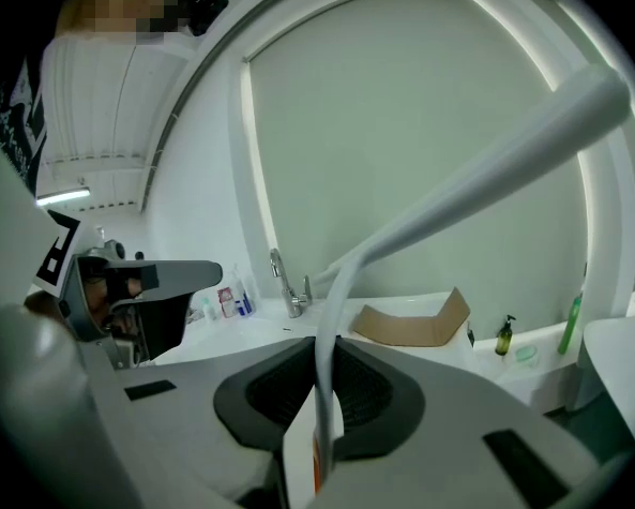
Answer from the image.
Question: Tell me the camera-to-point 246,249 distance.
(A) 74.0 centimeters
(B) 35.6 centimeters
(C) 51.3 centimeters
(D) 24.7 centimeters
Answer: A

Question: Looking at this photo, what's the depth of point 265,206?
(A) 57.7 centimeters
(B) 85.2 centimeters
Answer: B

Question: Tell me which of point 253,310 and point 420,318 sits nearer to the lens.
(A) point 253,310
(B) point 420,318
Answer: B

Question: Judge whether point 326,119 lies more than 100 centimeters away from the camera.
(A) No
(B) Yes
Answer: A

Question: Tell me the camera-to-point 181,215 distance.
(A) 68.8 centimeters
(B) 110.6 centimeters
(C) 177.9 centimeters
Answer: B

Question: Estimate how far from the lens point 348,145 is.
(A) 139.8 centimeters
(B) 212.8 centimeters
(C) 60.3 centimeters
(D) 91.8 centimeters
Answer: C

